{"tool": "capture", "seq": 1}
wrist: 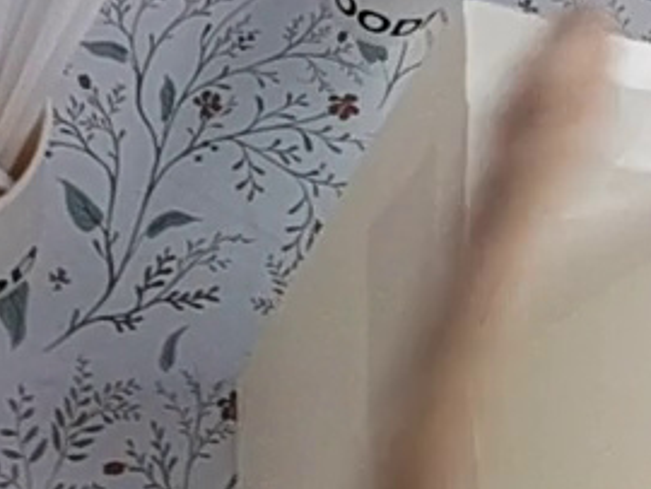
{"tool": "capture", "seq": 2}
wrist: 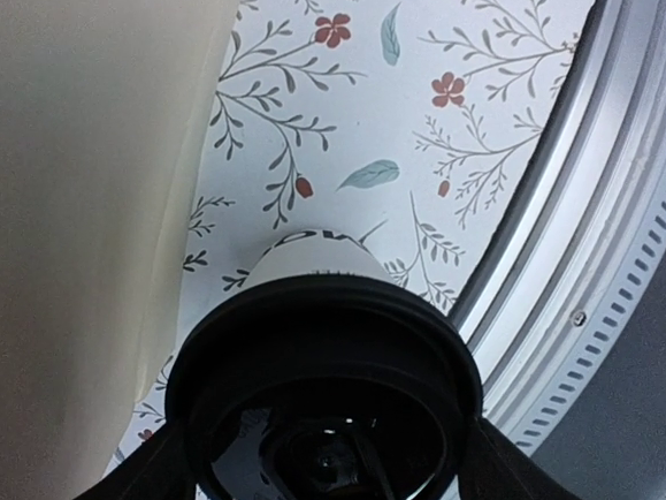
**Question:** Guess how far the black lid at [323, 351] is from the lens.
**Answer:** 3.0 inches.

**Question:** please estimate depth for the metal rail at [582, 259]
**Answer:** 8.1 inches.

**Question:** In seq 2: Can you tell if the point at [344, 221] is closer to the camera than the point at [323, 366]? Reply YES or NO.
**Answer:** NO.

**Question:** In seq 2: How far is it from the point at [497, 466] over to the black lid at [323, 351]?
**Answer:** 1.8 inches.

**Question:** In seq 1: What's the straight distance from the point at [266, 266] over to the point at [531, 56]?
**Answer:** 10.9 inches.

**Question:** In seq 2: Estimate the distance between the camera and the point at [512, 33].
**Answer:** 6.6 inches.

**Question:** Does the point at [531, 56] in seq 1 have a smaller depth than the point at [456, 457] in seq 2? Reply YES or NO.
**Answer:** NO.

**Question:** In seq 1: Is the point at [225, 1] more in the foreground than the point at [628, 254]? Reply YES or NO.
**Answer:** NO.

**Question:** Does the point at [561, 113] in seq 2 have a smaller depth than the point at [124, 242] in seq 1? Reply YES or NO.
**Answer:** YES.

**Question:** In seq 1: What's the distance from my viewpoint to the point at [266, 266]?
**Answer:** 16.0 inches.

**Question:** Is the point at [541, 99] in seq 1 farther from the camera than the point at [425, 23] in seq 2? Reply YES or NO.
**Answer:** NO.

